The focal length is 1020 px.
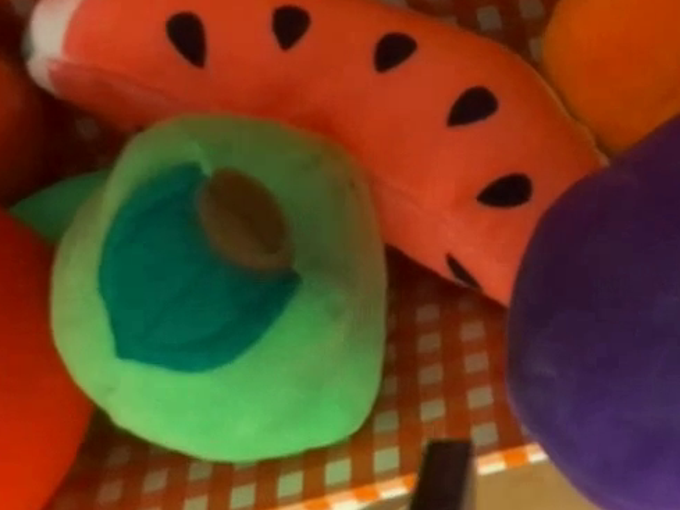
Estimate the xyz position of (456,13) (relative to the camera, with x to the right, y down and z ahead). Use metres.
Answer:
(0.029, -0.059, 0.257)

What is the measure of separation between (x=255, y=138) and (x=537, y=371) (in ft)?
0.193

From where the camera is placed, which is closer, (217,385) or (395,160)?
(217,385)

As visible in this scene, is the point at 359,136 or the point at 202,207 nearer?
the point at 202,207

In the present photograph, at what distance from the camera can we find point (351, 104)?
220mm

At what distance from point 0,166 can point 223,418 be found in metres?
0.101

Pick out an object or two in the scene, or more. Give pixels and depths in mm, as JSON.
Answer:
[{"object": "green pear", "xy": [219, 288], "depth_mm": 165}, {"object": "watermelon slice", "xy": [321, 71], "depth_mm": 223}]

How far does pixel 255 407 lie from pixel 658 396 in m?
0.072

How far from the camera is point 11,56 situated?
256 mm

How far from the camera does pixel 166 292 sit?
6.62 inches

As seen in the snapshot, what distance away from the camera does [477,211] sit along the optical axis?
0.690 feet

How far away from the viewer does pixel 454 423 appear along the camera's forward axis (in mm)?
214

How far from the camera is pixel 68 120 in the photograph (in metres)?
0.272

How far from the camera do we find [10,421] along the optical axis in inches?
7.90

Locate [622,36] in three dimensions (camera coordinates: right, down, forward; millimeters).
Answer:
(61, -48, 220)

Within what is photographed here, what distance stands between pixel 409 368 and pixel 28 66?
0.112 meters

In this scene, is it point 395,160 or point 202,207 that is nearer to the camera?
point 202,207

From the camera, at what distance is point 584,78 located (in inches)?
8.86
